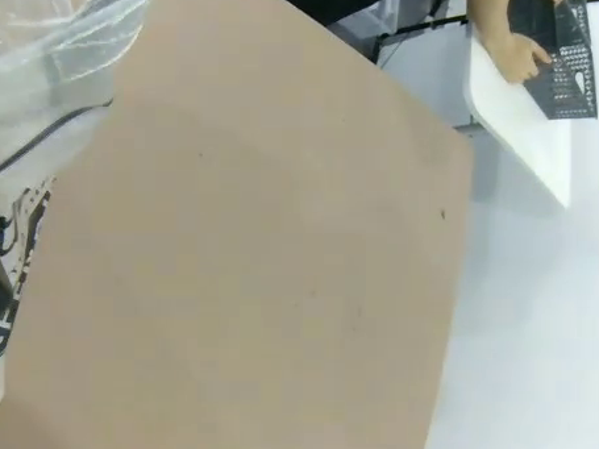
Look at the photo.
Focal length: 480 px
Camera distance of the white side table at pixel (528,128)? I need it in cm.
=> around 34.7 cm
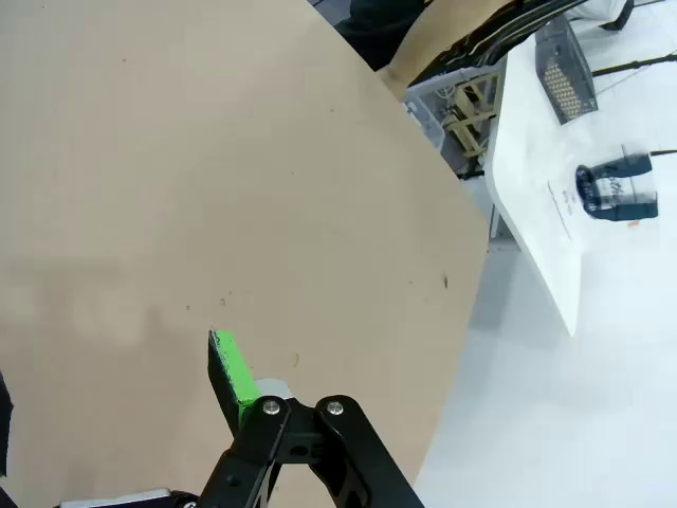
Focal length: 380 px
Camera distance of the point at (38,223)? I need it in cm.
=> around 22.4 cm
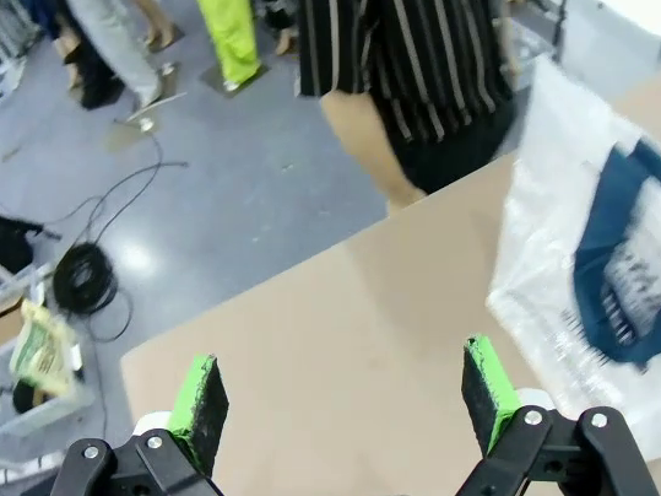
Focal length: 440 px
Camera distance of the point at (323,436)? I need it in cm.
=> around 47.9 cm
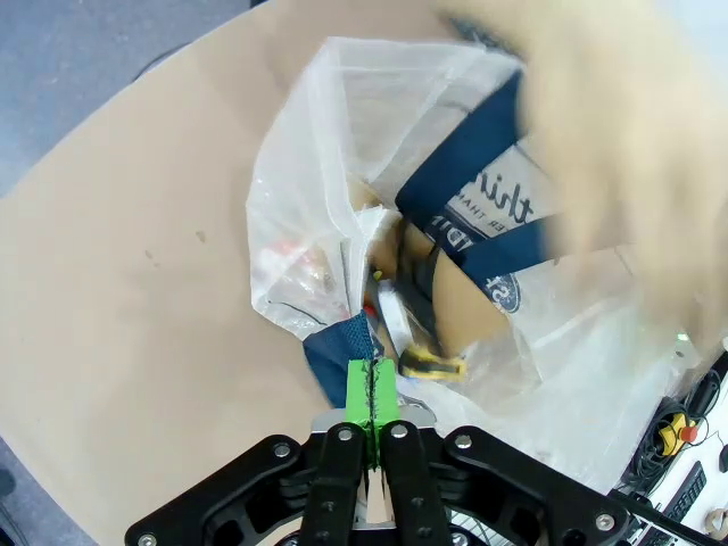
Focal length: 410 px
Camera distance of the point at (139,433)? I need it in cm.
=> around 38.3 cm
